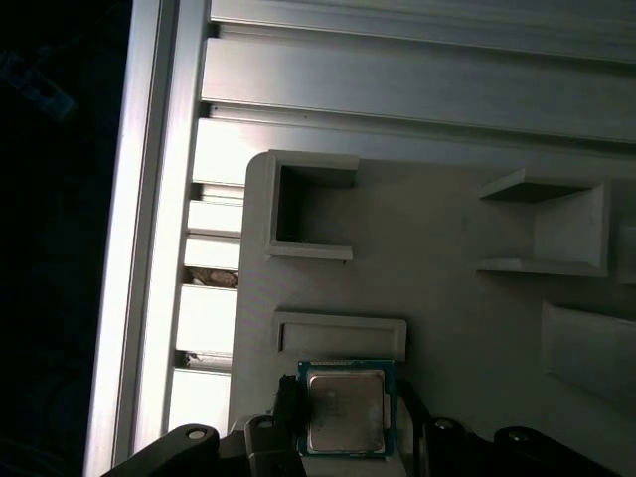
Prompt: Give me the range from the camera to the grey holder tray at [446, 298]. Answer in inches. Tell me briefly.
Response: 7.1 inches or so.

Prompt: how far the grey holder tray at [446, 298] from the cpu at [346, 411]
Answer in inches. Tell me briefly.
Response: Close to 2.7 inches.

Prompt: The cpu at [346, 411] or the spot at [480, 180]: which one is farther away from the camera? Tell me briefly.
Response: Probably the spot at [480, 180].

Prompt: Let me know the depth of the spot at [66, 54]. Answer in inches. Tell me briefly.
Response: Looks like 40.5 inches.

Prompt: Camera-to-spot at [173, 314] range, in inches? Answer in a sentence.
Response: I'd say 7.3 inches.

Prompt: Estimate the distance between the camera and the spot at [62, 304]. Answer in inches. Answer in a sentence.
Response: I'd estimate 40.1 inches.

